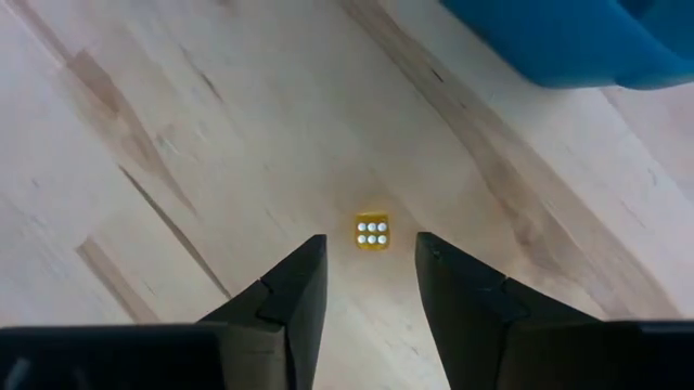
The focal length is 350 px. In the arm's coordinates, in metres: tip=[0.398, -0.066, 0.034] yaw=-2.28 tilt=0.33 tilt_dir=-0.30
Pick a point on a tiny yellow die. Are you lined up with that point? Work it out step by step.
Tiny yellow die: at (372, 230)
Spot straight below the gripper: (383, 236)
Gap right in the picture ≈ -0.004 m
Gap up in the picture ≈ 0.002 m
Picture right, in the arm's axes = (cos(yaw), sin(yaw)) = (cos(-2.28), sin(-2.28)) = (-0.651, -0.759)
Picture up, in the arm's axes = (-sin(yaw), cos(yaw)) = (0.759, -0.651)
Move = gap right × picture right + gap up × picture up = -0.004 × (-0.651, -0.759) + 0.002 × (0.759, -0.651) = (0.004, 0.002) m
Goal = tip + move = (0.398, -0.066) + (0.004, 0.002) = (0.402, -0.064) m
Distance to move = √(0.004² + 0.002²) = 0.004 m
Lined up (within 0.02 m)? 0.004 < 0.02, so yes
